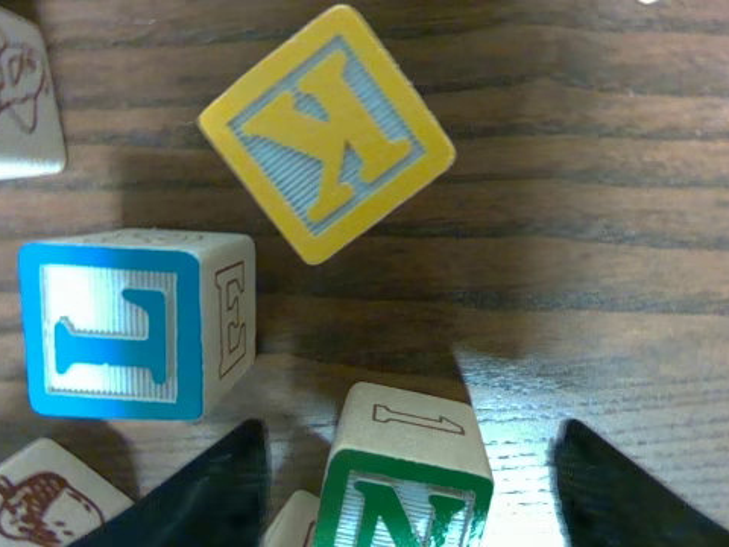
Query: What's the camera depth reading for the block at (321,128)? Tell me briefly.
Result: About 7.6 centimetres from the camera.
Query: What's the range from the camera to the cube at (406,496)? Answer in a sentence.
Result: The cube at (406,496) sits about 8.6 centimetres away.
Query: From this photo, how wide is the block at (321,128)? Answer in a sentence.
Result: It's about 3.0 centimetres across.
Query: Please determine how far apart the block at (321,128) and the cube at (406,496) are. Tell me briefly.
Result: Around 6.3 centimetres.
